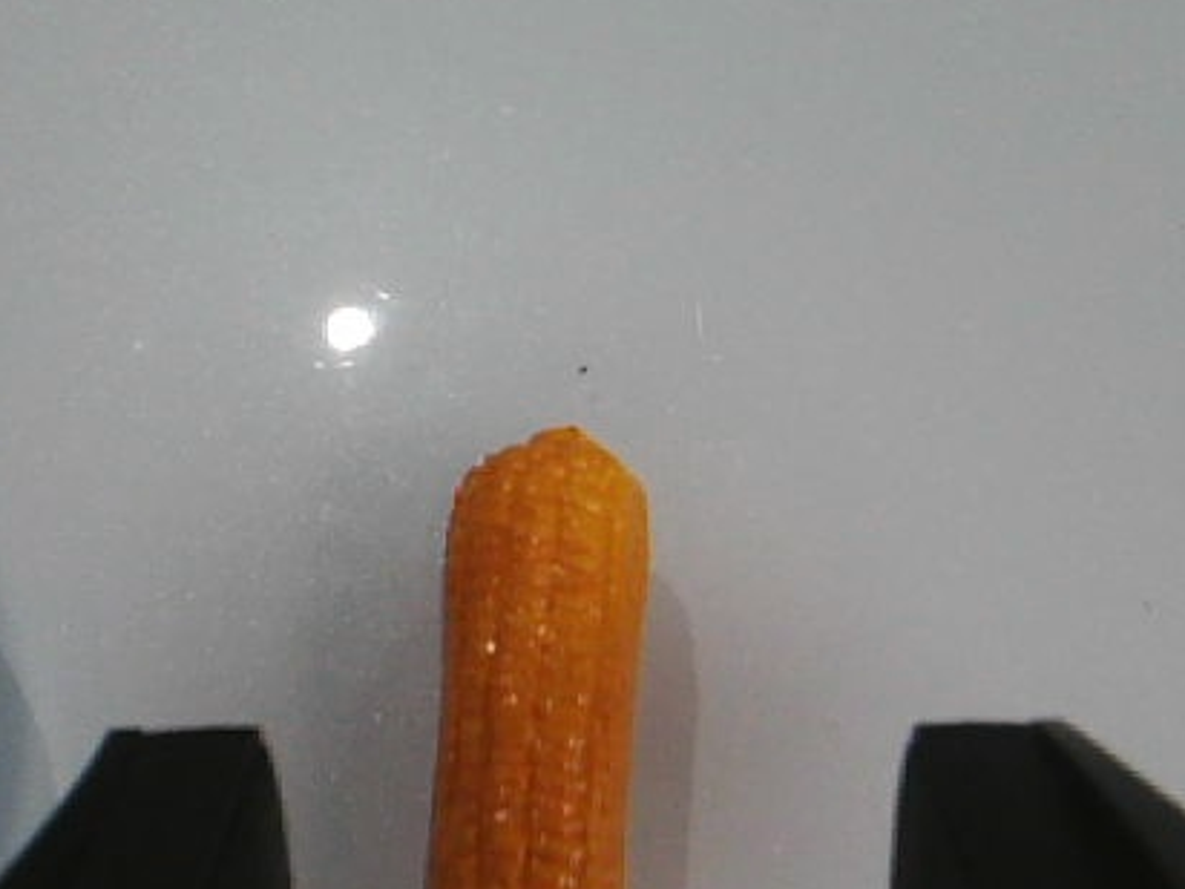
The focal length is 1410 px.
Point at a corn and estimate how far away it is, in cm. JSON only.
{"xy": [547, 527], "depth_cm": 29.5}
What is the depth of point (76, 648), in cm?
34.0
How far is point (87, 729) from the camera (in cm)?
33.1
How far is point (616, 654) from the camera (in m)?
0.291
